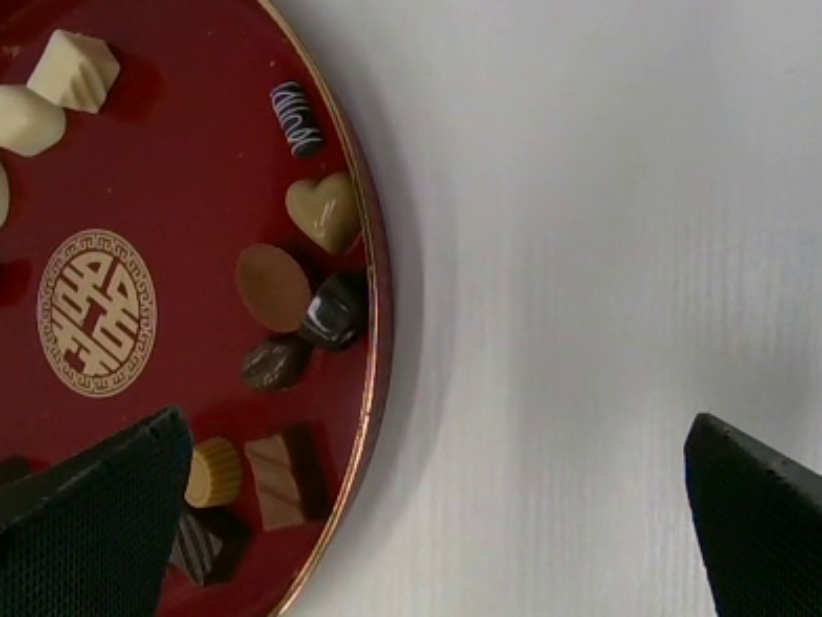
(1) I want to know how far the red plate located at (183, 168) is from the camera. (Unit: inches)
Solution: 12.5 in
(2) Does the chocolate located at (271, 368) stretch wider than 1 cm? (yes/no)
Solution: yes
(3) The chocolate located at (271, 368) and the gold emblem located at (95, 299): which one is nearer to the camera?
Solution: the chocolate
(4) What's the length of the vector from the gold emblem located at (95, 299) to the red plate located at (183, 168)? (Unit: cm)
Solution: 7.0 cm
